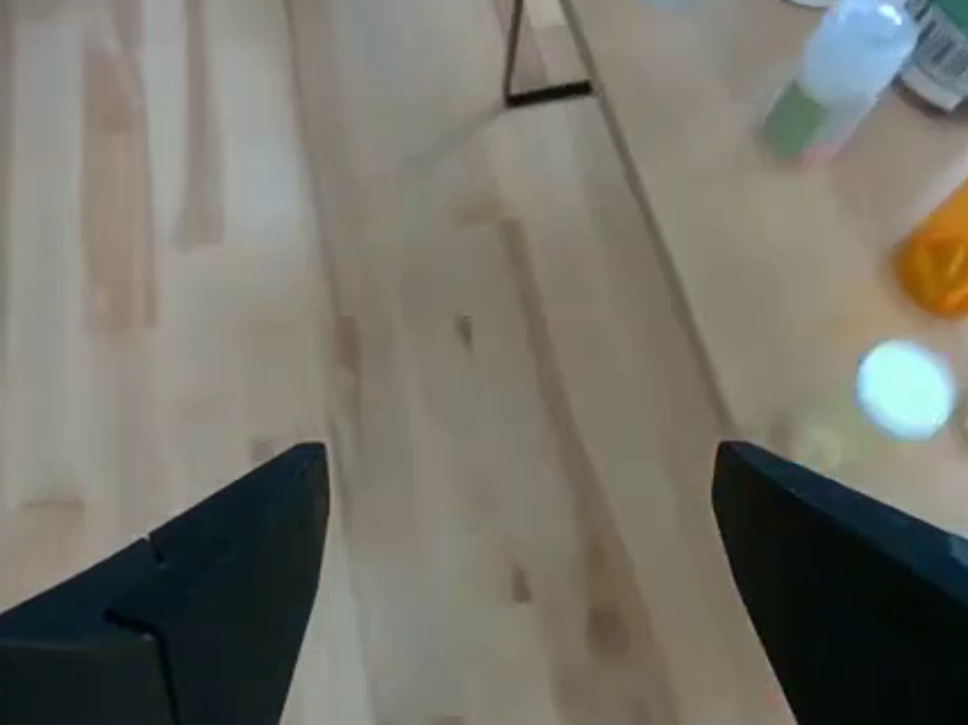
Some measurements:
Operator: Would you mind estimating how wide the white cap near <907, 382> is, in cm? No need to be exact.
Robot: Approximately 3 centimeters
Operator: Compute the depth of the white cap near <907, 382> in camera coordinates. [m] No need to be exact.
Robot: Approximately 0.20 meters
